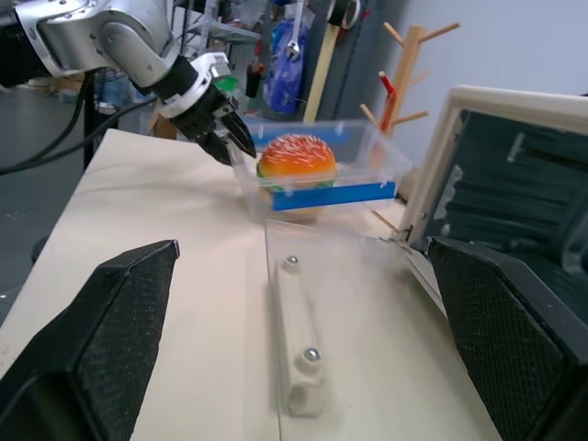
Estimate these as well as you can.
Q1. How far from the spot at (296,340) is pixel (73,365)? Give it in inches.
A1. 6.6

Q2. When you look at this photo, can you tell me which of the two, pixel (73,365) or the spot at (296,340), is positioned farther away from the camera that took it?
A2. spot at (296,340)

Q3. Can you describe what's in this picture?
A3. A robot arm is gripping a clear plastic bin with a toy-like burger in it over a white table, with an open dark-interior appliance or box on the right, a peg rack behind, and black gripper fingers in the foreground.

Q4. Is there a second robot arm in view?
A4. Yes, there's a white and black arm at the upper left.

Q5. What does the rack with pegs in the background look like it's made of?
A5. It looks like it's made of wood.

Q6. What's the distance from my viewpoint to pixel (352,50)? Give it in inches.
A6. 41.4

